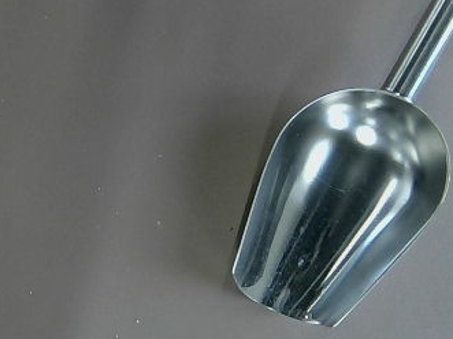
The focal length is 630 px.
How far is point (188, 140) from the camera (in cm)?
39.5
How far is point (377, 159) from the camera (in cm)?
36.0
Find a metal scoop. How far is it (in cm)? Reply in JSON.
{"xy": [353, 183], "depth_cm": 36.5}
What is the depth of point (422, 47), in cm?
34.0
